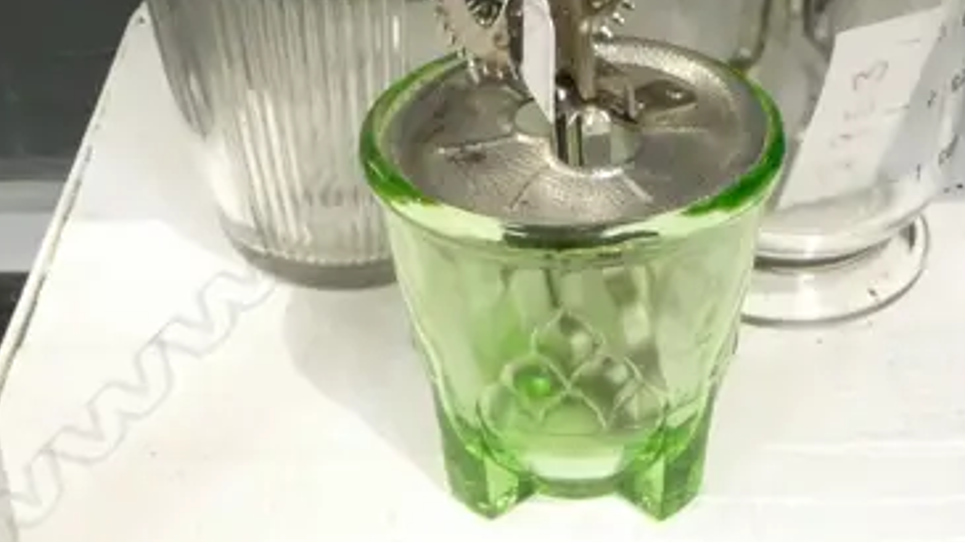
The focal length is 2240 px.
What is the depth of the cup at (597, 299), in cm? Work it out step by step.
Edge pixels: (654, 43), (654, 518)
Real size ≈ 13.6 cm
Apparent size = 518 − 43 = 475 px
Depth = focal length × real size ÷ apparent size = 2240 × 13.6 ÷ 475 = 64.1 cm
